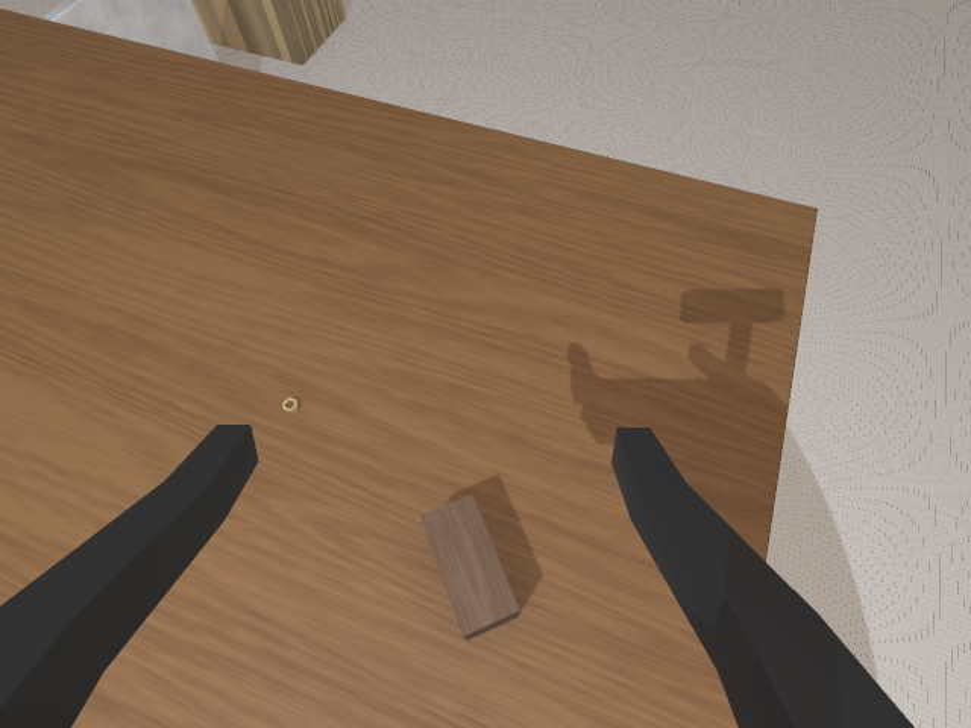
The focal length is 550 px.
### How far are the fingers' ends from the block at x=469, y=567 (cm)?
29.4 centimeters

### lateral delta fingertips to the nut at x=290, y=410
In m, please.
left by 0.170 meters

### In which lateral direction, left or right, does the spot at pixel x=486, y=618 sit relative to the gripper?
right

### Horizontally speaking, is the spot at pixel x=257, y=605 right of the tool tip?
no

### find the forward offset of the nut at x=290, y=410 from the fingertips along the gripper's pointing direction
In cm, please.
33.5 centimeters

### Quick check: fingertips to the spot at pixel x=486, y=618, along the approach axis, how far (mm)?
147 millimeters

